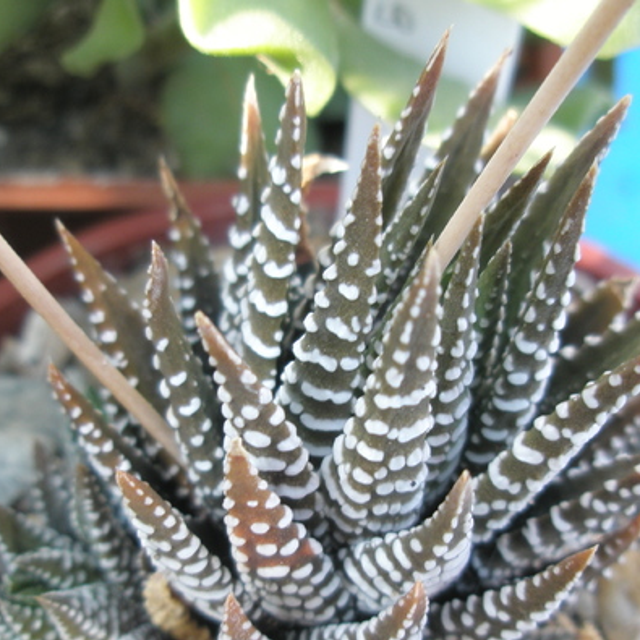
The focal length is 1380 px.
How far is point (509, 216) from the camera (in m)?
0.138
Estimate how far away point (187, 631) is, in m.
0.152
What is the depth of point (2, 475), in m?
0.184
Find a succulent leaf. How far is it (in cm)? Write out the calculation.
Location: (337, 321)
Edge pixels: (311, 454), (376, 136)
Apparent span = √((376 − 311)² + (454 − 136)²) = 325 px
Actual span ≈ 3.0 cm
Distance = focal length × actual span / apparent span = 1380 × 3.0 / 325 = 12.7 cm
